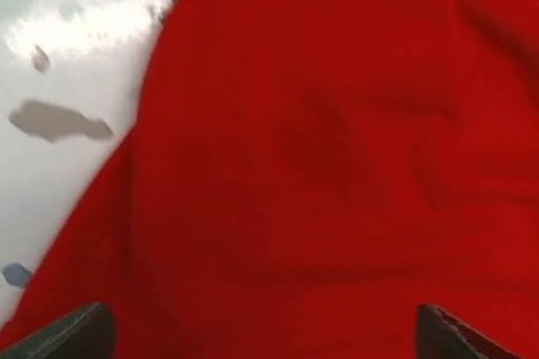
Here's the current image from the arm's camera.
Along the approach direction, how far is the red cloth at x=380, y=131 past the fingertips in cm? Tell me briefly.
10.4 centimetres along the approach axis.
Within 2.1 centimetres, is the end effector aimed at the red cloth?
No
